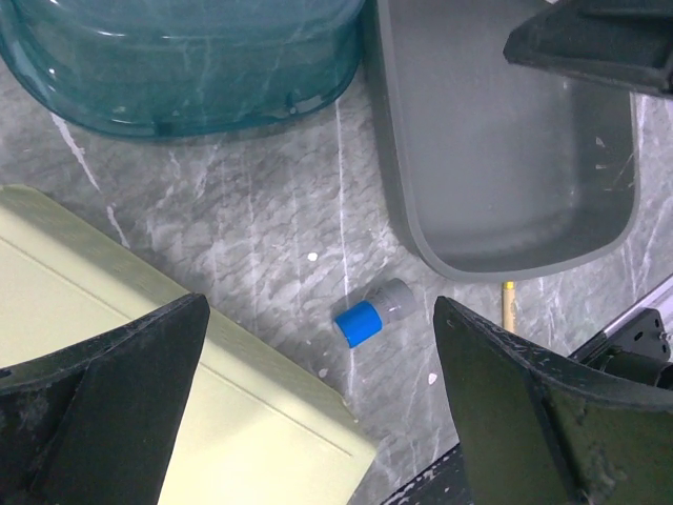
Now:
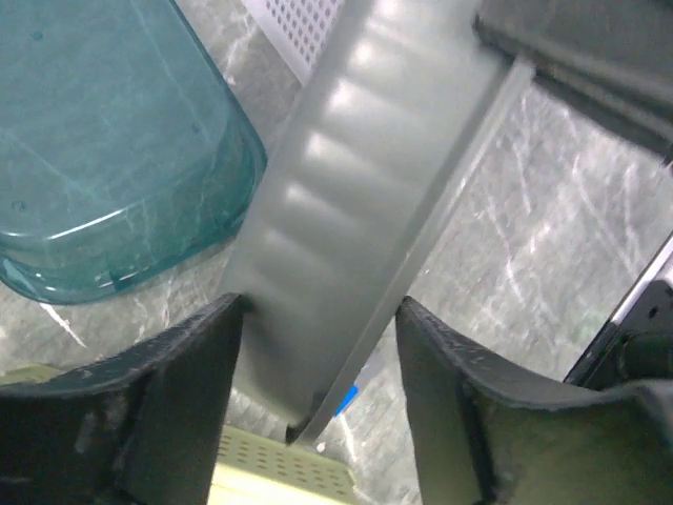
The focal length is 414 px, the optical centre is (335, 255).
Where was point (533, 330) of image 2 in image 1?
[541, 320]
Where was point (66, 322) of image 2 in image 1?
[81, 151]
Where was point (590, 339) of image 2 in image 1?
[581, 343]
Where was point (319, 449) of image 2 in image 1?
[320, 374]
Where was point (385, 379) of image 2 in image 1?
[402, 324]
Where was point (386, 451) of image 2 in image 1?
[381, 393]
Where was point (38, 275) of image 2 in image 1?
[54, 77]
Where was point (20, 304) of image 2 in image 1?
[26, 108]
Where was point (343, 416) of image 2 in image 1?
[353, 349]
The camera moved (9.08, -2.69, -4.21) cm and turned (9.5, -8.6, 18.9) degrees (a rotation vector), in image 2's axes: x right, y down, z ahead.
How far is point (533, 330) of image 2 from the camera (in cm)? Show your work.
In image 1: (541, 320)
Lens distortion: small
With the camera's turn undone = (541, 320) rotated by (-9.5, 8.6, -18.9) degrees = (656, 310)
Shift in x = 656 − 533 = 123 px
Pixels from centre = 656 − 335 = 321 px
Depth = (focal length × move right − pixels from centre × move ahead) / shift = (414 × 9.08 − 321 × (-4.21)) / 123 = (3759.12 − (-1351.41)) / 123 = 5110.53 / 123 = 41.5 cm
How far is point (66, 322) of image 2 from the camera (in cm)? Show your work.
In image 1: (81, 151)
Lens distortion: small
With the camera's turn undone = (81, 151) rotated by (-9.5, 8.6, -18.9) degrees = (154, 296)
Shift in x = 154 − 66 = 88 px
Pixels from centre = 154 − 335 = -181 px
Depth = (focal length × move right − pixels from centre × move ahead) / shift = (414 × 9.08 − (-181) × (-4.21)) / 88 = (3759.12 − 762.01) / 88 = 2997.11 / 88 = 34.1 cm
